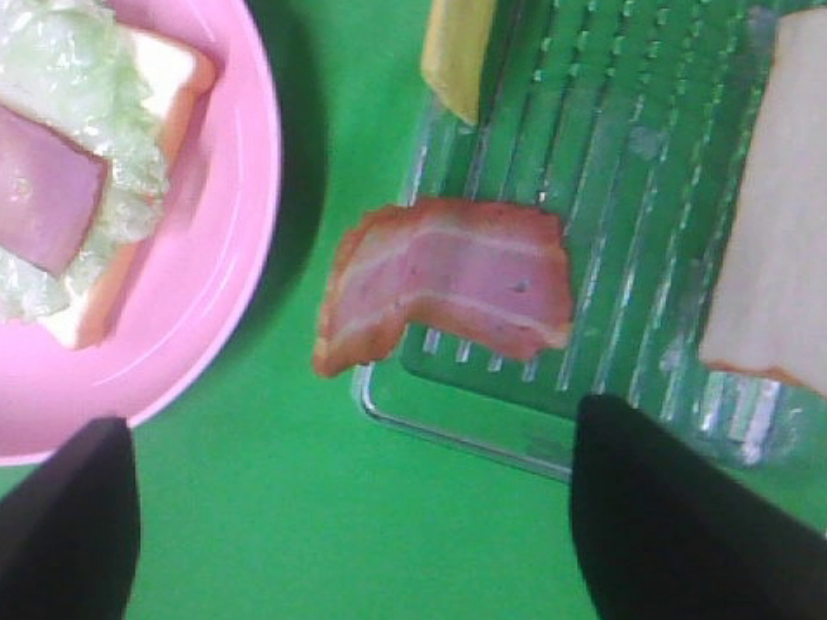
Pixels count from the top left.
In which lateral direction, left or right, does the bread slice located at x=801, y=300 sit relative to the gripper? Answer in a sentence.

With the gripper as reference, the bread slice located at x=801, y=300 sits to the right.

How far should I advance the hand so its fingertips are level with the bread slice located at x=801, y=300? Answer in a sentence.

Moving straight along its axis, the tool tip reaches the level of the bread slice located at x=801, y=300 after 99 mm.

